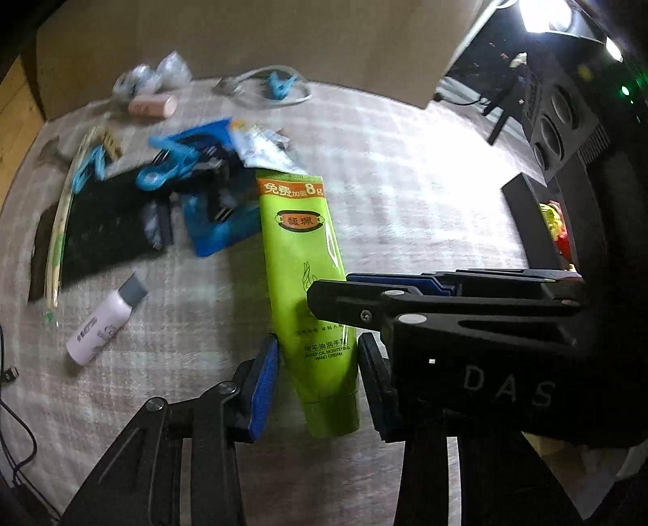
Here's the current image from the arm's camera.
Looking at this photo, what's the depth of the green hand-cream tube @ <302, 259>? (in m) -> roughly 0.13 m
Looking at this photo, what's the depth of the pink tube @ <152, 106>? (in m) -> roughly 0.16 m
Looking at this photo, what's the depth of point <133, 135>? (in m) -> roughly 0.16 m
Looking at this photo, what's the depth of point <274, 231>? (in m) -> roughly 0.13 m
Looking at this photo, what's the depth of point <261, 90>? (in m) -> roughly 0.22 m
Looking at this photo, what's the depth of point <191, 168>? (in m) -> roughly 0.14 m
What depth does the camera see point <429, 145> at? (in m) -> roughly 0.27 m
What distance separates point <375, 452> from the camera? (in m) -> roughly 0.14 m
